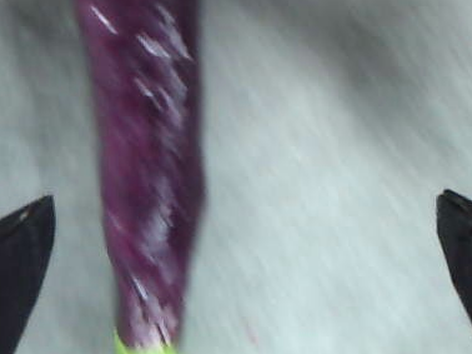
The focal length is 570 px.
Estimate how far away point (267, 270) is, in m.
0.212
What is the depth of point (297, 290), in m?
0.212
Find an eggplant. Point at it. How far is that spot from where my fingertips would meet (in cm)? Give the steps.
Where the fingertips would meet: at (247, 211), depth ≈ 13.3 cm
Eggplant: at (145, 159), depth ≈ 17.8 cm
Ahead = object depth - fingertip depth = 17.8 - 13.3 = 4.5 cm
Right of the fingertips ≈ -3.2 cm
Down from the fingertips ≈ -0.7 cm
Total distance = √(ahead² + right² + down²) = √(4.5² + (-3.2)² + (-0.7)²) = 5.6 cm
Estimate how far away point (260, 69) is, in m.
0.210
